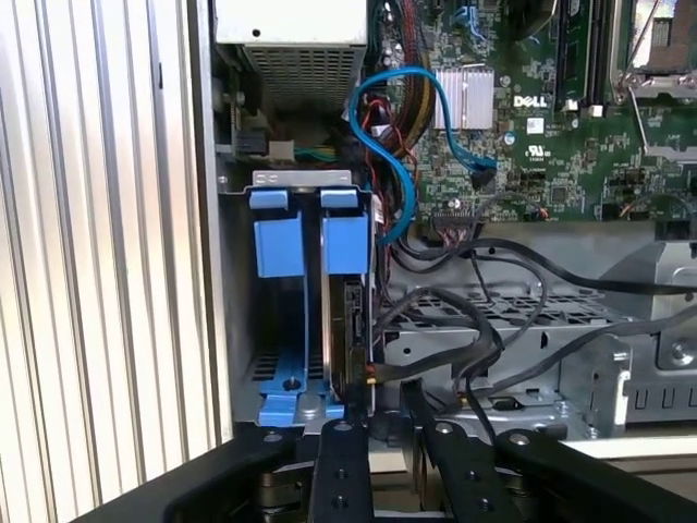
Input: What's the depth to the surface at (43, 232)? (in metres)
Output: 0.328 m
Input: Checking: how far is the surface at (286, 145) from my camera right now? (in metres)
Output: 0.241 m
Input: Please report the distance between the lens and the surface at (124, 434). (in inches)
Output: 14.0 in
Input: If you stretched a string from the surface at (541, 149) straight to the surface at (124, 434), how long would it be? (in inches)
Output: 16.1 in
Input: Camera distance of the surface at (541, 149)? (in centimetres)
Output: 33.3 cm
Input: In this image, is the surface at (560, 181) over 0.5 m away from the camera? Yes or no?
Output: No
